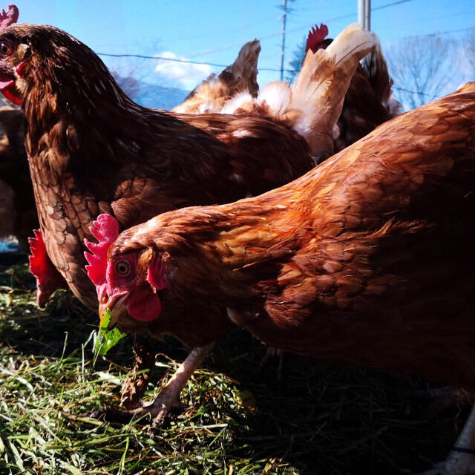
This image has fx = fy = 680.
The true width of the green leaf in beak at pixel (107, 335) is 17 mm.
